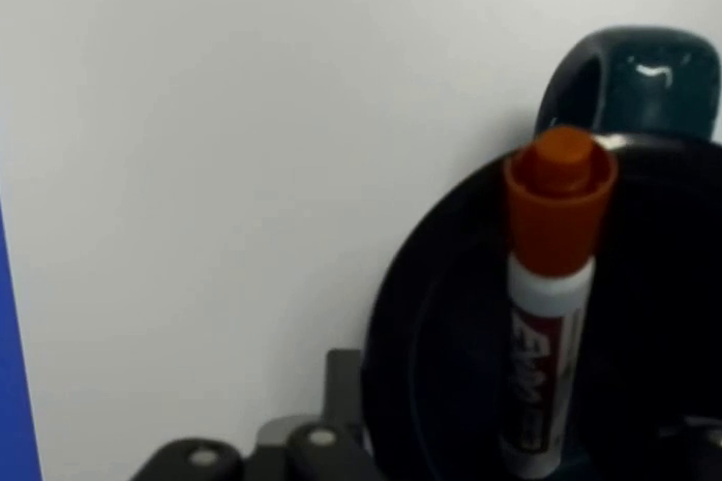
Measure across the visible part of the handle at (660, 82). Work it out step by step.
Real span ≈ 4.2 cm
Opposite edges: (551, 78), (721, 85)
Span in pixels = √((721 - 551)² + (85 - 78)²) = 170 px
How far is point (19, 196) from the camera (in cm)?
24.4
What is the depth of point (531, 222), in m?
0.137
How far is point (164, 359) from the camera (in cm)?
24.5
